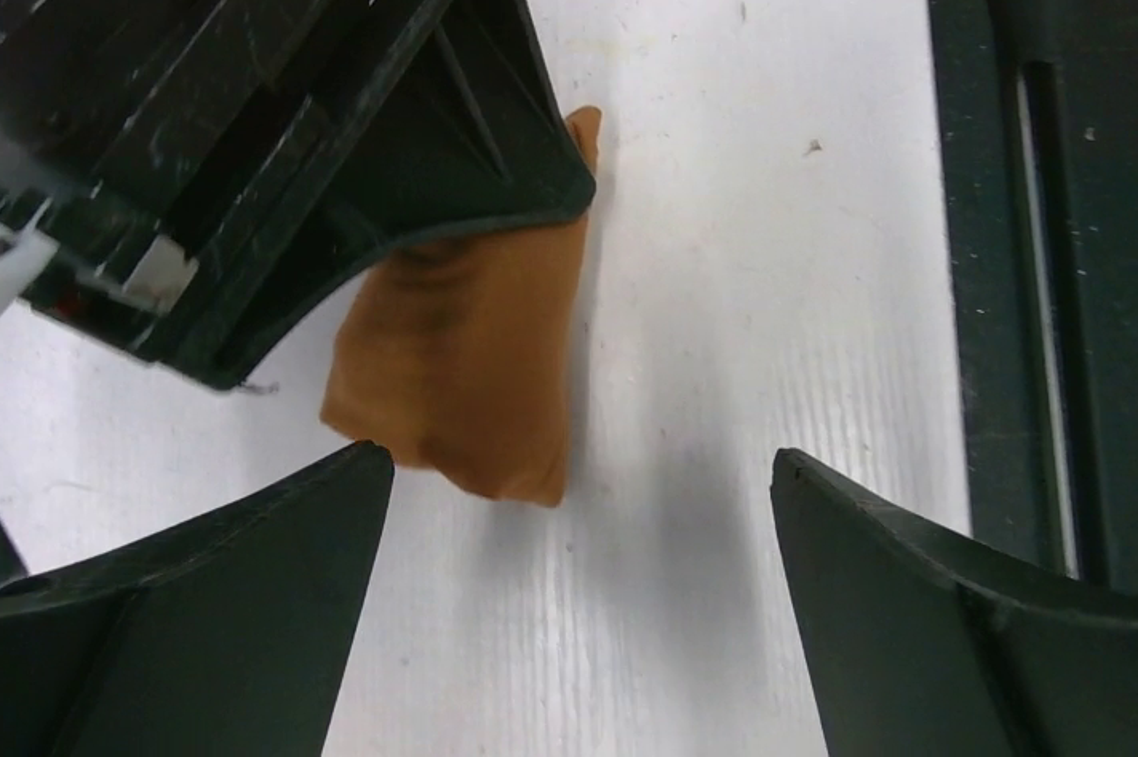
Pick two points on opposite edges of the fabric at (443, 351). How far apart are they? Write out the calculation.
Actual size ~ 6.1 cm
Opposite edges: (336, 344), (565, 361)
Size in the image = sqrt((565 - 336)**2 + (361 - 344)**2) = 230 px
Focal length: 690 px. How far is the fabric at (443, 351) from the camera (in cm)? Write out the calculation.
Distance = focal length * actual size / size in the image = 690 * 6.1 / 230 = 18.3 cm
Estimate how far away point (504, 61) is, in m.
0.158
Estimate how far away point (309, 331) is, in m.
0.228
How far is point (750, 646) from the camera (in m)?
0.206
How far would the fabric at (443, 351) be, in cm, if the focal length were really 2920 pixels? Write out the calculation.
Distance = focal length * actual size / size in the image = 2920 * 6.1 / 230 = 77.4 cm
